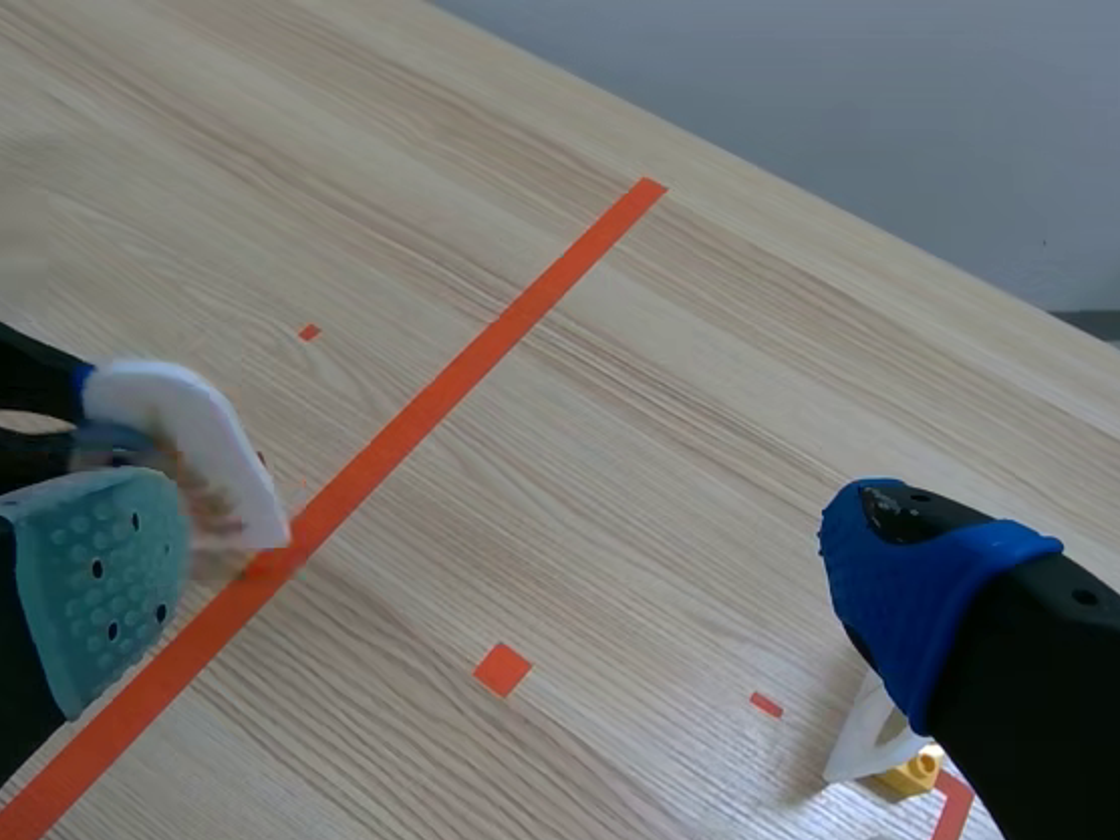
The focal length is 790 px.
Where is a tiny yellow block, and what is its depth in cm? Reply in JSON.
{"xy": [915, 784], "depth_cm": 34.0}
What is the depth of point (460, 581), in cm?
37.2
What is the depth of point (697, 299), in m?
0.478
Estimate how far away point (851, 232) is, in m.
0.524
